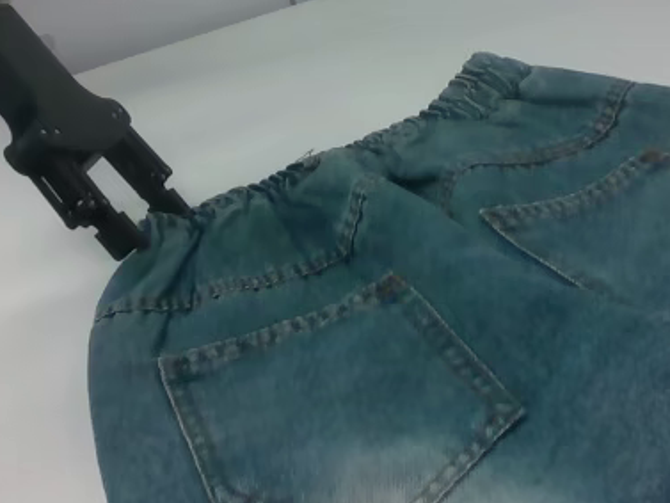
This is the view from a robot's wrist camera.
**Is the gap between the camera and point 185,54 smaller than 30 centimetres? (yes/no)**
no

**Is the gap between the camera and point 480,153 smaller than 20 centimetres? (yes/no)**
no

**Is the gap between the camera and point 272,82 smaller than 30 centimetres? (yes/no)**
no

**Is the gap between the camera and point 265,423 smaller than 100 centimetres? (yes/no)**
yes

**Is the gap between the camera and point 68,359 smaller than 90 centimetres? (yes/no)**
yes

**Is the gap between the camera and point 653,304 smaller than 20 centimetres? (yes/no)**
no

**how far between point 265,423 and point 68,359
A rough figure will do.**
12 centimetres

